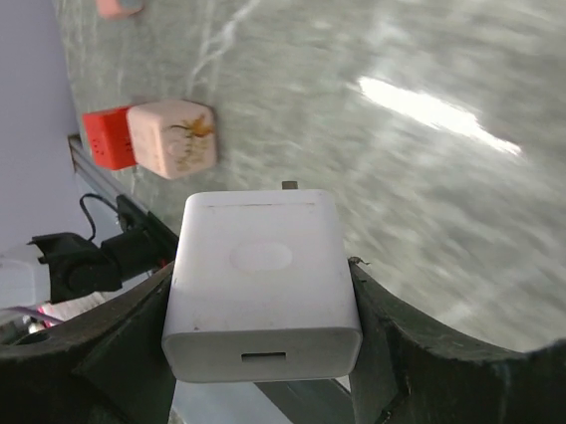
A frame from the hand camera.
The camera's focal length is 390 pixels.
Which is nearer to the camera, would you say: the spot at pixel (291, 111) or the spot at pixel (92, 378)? the spot at pixel (92, 378)
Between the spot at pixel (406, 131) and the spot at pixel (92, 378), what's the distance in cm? 20.2 cm
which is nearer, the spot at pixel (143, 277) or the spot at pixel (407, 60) the spot at pixel (407, 60)
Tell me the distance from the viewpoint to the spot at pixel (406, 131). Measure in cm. 22.4 cm
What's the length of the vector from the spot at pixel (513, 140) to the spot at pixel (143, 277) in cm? 49.7 cm
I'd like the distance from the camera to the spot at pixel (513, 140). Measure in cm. 18.6 cm
